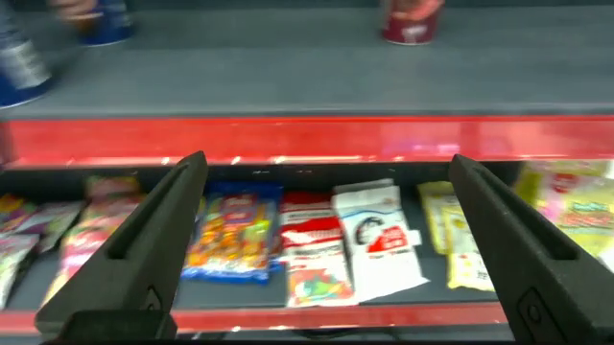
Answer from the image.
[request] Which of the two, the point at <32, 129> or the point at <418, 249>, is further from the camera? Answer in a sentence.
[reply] That's the point at <418, 249>.
